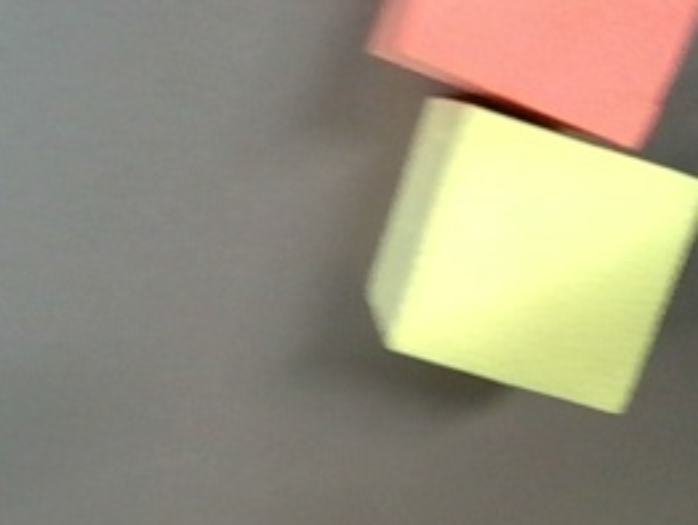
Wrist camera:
At what distance from the camera does the point at column 363, row 46 appear (inches)? A rough figure will do. Just the number.
=> 11
What distance separates the point at column 214, row 369 from the camera (inches)? A rough figure will do. Just the number.
=> 12
what depth is the point at column 286, row 73 at
In inches, please. A rough figure will do. Just the number.
=> 11
How distant is the point at column 286, row 73 from the point at column 363, row 46 (inches)? A rough figure will do. Just the number.
=> 1
The point at column 555, row 297 and the point at column 662, row 379: which of them is farther from the lens?
=> point at column 662, row 379
